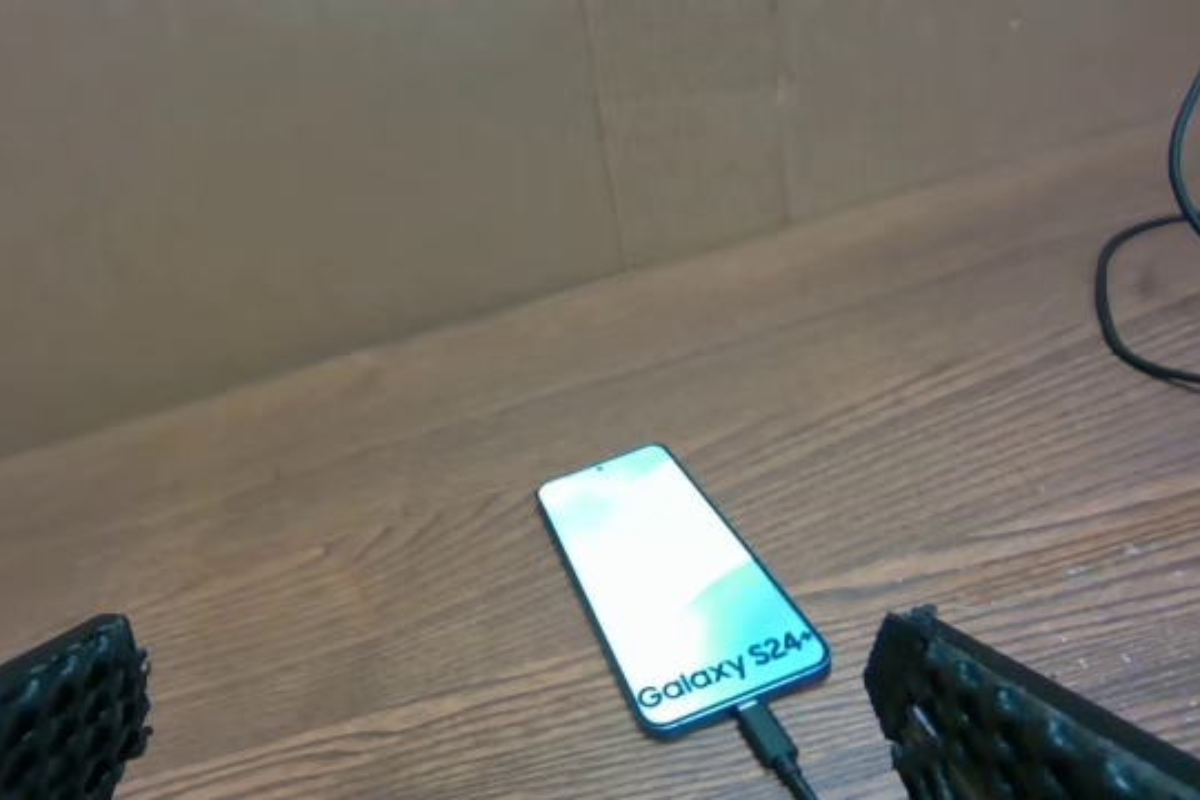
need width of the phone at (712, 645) About 7.4 centimeters
